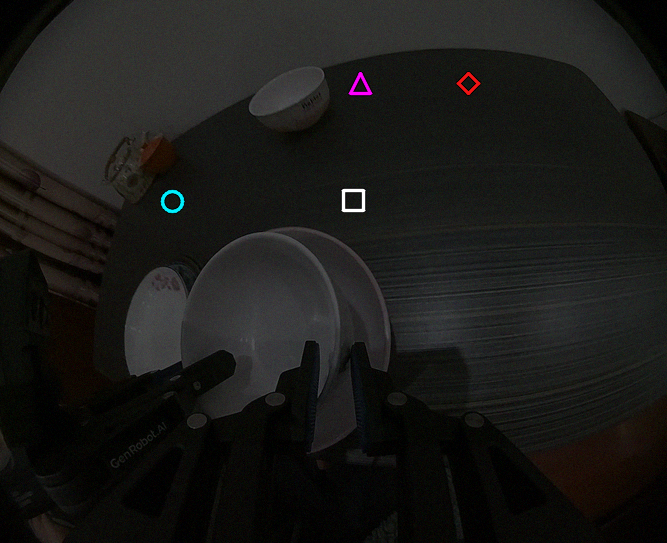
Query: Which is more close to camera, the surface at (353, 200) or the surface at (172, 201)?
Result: The surface at (353, 200).
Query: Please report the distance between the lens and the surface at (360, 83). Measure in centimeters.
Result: 30.3 centimetres.
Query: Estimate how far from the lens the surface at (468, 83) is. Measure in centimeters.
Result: 24.1 centimetres.
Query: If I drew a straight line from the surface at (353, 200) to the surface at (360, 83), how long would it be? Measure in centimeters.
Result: 22.7 centimetres.
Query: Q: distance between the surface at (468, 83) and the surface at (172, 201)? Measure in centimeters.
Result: 51.7 centimetres.
